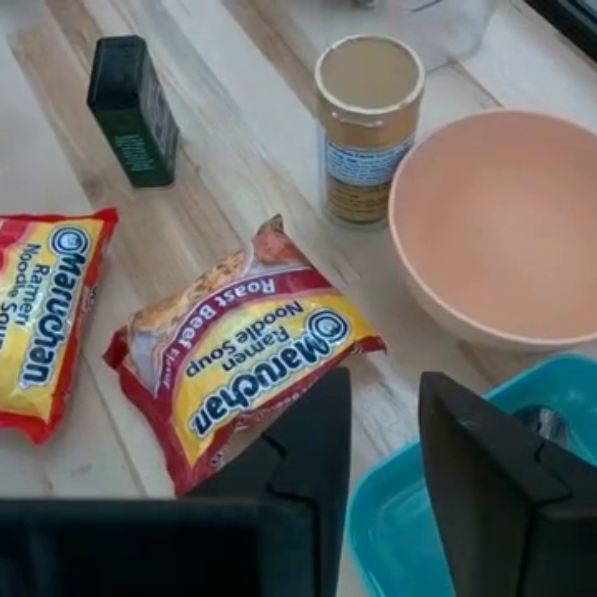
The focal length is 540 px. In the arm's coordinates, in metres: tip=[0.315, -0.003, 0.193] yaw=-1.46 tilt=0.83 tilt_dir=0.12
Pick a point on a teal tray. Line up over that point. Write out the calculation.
Teal tray: at (586, 431)
Where the gripper would land: (365, 494)
Error right in the picture ≈ 0.124 m
Error up in the picture ≈ 0.038 m
Picture right, in the arm's axes = (cos(yaw), sin(yaw)) = (cos(-1.46), sin(-1.46)) = (0.111, -0.994)
Picture up, in the arm's axes = (-sin(yaw), cos(yaw)) = (0.994, 0.111)
Move = error right · picture right + error up · picture up = 0.124 · (0.111, -0.994) + 0.038 · (0.994, 0.111) = (0.052, -0.119) m
Goal = tip + move = (0.315, -0.003) + (0.052, -0.119) = (0.367, -0.122) m
Distance to move = √(0.052² + (-0.119)²) = 0.130 m
Lined up before the move (within 0.02 m)? 0.130 ≥ 0.02, so no
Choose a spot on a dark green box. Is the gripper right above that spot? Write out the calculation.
Dark green box: at (133, 106)
Where the gripper would land: (365, 494)
Error right in the picture ≈ -0.132 m
Error up in the picture ≈ 0.212 m
Picture right, in the arm's axes = (cos(yaw), sin(yaw)) = (cos(-1.46), sin(-1.46)) = (0.111, -0.994)
Picture up, in the arm's axes = (-sin(yaw), cos(yaw)) = (0.994, 0.111)
Move = error right · picture right + error up · picture up = -0.132 · (0.111, -0.994) + 0.212 · (0.994, 0.111) = (0.196, 0.155) m
Goal = tip + move = (0.315, -0.003) + (0.196, 0.155) = (0.511, 0.152) m
Distance to move = √(0.196² + 0.155²) = 0.250 m
Lined up (within 0.02 m)? 0.250 ≥ 0.02, so no
